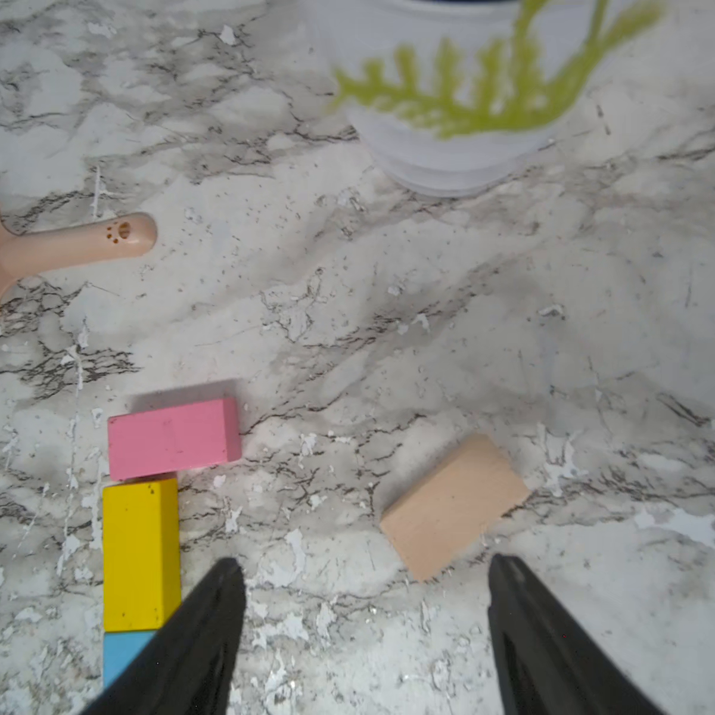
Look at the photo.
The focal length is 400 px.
If I'm looking through this camera, how far away is the pink rectangular block at <174, 438>? 191 mm.
Would the yellow rectangular block at <138, 507> make it through a 20 mm-wide passage? No.
Give me the longest visible dimension of the pink rectangular block at <174, 438>. 63 mm.
depth of the yellow rectangular block at <138, 507> 188 mm.
distance from camera to the tan block at <472, 487>? 172 mm.
how long is the tan block at <472, 487> actually, not in the image 60 mm.
How much is the distance from the yellow rectangular block at <138, 507> to the pink rectangular block at <174, 438>? 34 mm.
